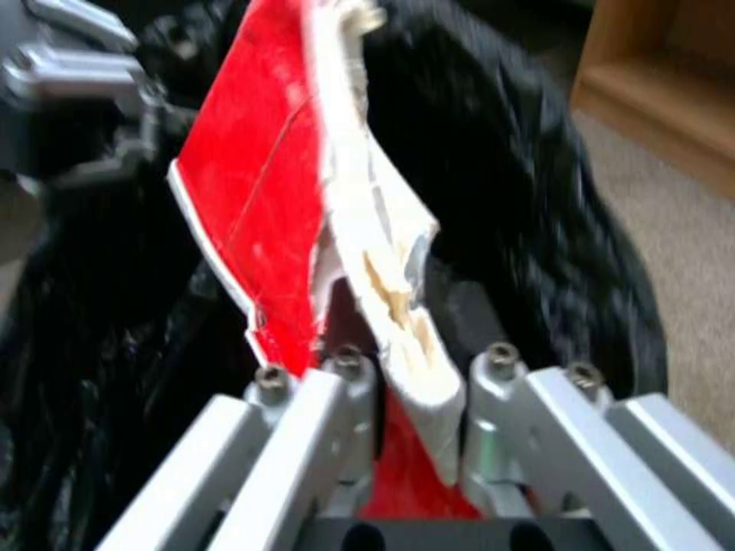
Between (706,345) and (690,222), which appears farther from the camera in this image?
(690,222)

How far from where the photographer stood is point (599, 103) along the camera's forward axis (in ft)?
2.807

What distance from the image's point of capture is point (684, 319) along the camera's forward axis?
545 mm

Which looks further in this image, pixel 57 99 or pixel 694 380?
pixel 694 380

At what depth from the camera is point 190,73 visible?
197mm

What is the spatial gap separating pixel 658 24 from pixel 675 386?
2.588ft

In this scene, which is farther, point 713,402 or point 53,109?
point 713,402

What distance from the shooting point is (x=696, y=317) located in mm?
546

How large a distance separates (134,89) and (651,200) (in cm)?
83.5

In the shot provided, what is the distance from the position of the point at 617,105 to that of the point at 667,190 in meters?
0.194

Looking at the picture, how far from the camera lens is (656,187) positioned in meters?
0.721

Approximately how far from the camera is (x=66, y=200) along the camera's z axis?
0.562 feet

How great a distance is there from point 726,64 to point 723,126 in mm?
262

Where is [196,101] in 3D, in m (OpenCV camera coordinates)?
(-0.093, -0.072, 0.201)

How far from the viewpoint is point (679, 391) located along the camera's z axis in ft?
1.572

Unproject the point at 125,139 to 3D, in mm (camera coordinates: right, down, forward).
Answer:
(-120, -52, 183)

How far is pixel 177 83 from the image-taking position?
197mm
